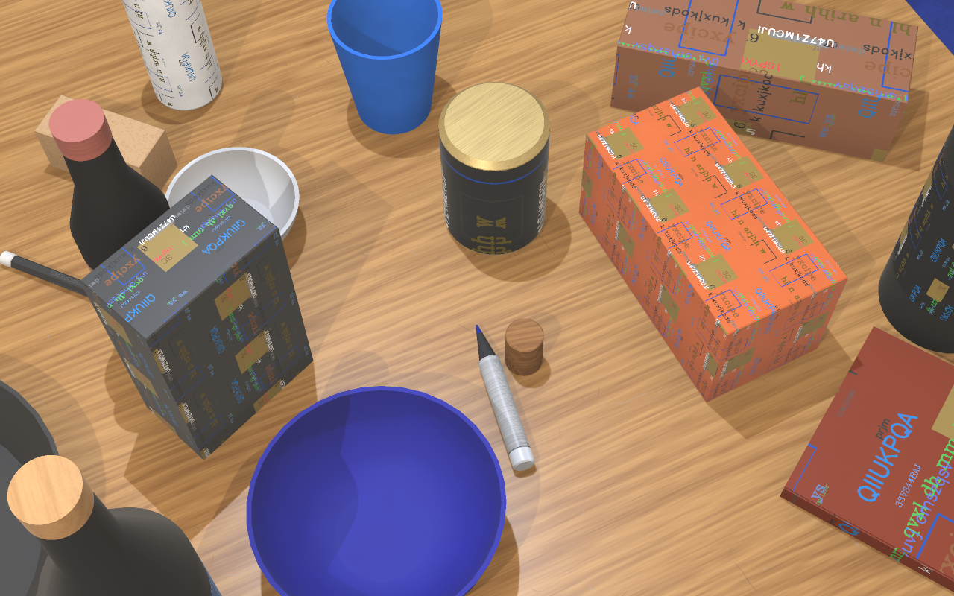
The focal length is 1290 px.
Operator: Is the cup at (388, 80) nearer to the point the photo was taken from than the box at (203, 314)?
Robot: No.
Operator: So how far away from us is the point at (432, 11) in this picture, in cm? Just the number.
Robot: 93.4
Operator: Which is further off, the point at (510, 2) or the can at (494, 167)?
Robot: point at (510, 2)
Operator: need distance the box at (203, 314) to the can at (494, 167)
Answer in cm. Just the number.
Robot: 21.5
Operator: Estimate the camera's range to the bowl at (376, 498). Answer in cm. Just the number.
Robot: 83.1
Operator: Give the depth of the point at (823, 492) relative to the camera. Answer in cm. Just the number.
Robot: 81.8
Operator: the depth at the point at (630, 521), in cm? Just the number.
Robot: 82.5
